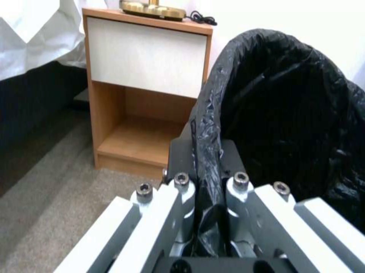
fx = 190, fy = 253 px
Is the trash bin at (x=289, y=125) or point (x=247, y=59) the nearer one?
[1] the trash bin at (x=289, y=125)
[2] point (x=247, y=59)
[2] point (x=247, y=59)
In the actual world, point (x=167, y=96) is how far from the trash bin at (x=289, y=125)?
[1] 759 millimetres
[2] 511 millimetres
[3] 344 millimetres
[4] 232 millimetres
[1] 759 millimetres
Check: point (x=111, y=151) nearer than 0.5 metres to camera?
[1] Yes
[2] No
[2] No
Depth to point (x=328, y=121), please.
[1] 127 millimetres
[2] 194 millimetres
[2] 194 millimetres
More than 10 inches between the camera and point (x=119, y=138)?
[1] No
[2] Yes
[2] Yes
